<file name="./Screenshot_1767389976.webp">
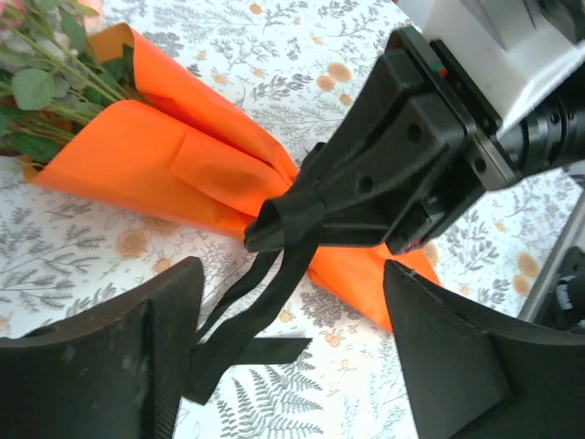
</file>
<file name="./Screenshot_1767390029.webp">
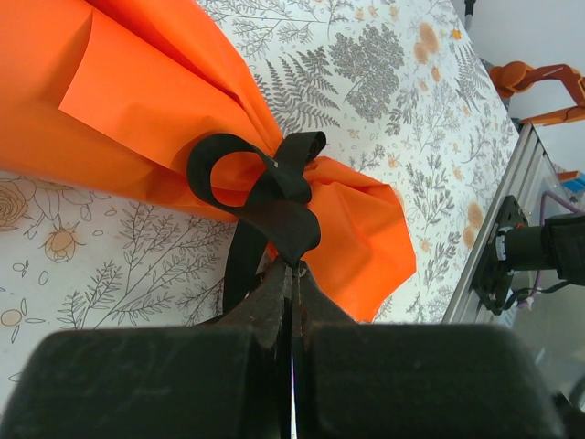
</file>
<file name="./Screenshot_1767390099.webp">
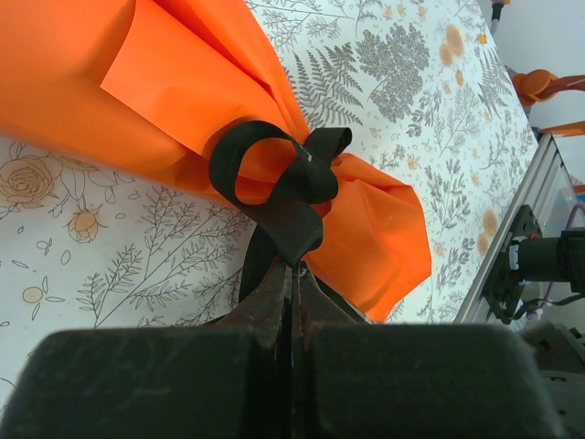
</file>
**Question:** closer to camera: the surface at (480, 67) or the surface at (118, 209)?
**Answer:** The surface at (118, 209), it seems.

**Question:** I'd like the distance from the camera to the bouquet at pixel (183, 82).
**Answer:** Approximately 16.8 cm.

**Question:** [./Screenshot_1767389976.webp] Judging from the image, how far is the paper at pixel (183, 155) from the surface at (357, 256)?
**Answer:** roughly 19.3 cm

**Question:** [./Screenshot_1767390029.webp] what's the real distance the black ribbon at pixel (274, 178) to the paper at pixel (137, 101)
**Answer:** Around 9.4 cm.

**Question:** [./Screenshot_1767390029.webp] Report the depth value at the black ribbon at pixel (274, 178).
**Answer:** Maybe 23.1 cm.

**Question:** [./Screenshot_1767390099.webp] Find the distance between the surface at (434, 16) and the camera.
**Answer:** The depth is 48.5 cm.

